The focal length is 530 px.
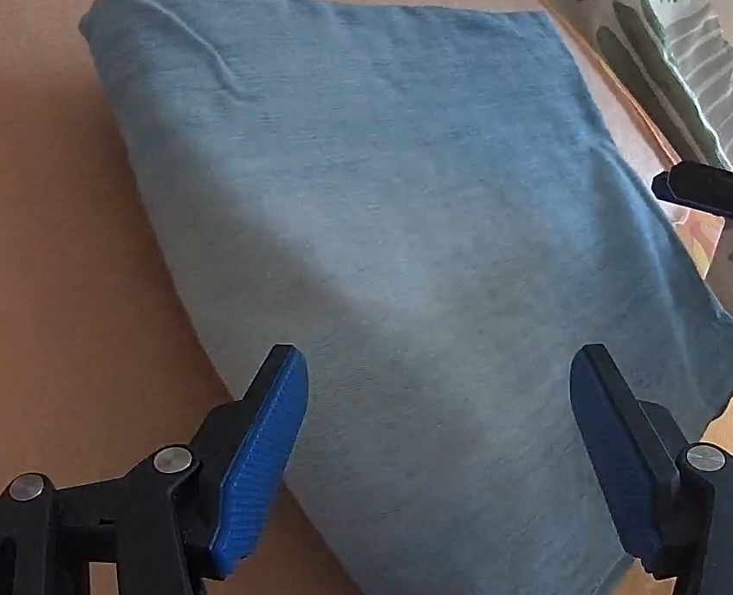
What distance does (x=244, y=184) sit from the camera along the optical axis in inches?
6.08

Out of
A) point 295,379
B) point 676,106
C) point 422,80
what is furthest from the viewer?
point 676,106

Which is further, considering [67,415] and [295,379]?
[67,415]

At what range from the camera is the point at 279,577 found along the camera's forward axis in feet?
0.496

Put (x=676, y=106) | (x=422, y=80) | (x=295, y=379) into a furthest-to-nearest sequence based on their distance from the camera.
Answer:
(x=676, y=106)
(x=422, y=80)
(x=295, y=379)

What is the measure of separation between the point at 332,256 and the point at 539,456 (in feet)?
0.306

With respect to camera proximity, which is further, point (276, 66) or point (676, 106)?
point (676, 106)

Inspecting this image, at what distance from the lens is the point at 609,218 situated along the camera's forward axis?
0.756 ft

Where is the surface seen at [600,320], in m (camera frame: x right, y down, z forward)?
(0.096, 0.011, 0.205)

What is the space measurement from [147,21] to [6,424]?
0.451ft

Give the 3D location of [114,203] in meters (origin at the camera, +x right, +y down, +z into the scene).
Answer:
(-0.093, -0.031, 0.177)

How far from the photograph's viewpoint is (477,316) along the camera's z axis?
178 mm

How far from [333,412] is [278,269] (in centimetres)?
4.3

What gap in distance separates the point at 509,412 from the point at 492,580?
0.183 feet

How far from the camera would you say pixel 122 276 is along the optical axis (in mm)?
169

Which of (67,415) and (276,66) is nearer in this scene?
(67,415)

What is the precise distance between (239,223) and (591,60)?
1.421 ft

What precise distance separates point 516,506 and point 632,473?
0.086 metres

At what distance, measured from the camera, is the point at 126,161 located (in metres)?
0.186

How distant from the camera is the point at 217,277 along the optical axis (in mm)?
149

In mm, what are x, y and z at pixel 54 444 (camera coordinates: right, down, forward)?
(-95, 47, 137)

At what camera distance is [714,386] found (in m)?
0.213

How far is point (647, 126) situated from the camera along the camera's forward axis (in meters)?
0.434
